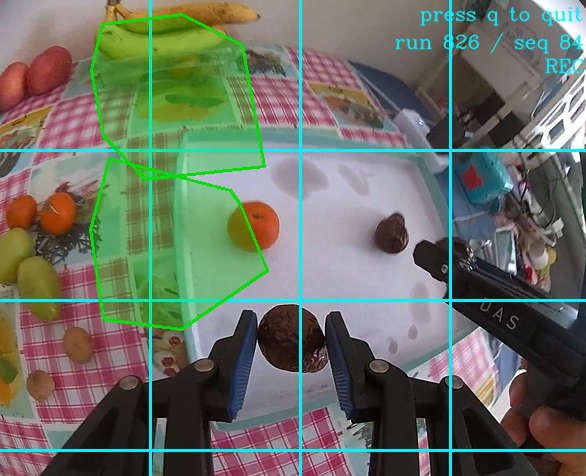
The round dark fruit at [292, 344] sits 11.0 centimetres from the camera.
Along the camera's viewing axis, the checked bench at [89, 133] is 19.1 centimetres out.
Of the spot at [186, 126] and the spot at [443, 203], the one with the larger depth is the spot at [443, 203].
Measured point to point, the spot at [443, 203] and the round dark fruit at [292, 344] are 27.2 centimetres apart.
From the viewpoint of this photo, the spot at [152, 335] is 15.6 centimetres away.
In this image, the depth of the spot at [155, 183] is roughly 20.3 centimetres.
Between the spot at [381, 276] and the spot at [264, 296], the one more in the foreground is the spot at [264, 296].
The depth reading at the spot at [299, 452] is 14.9 centimetres.
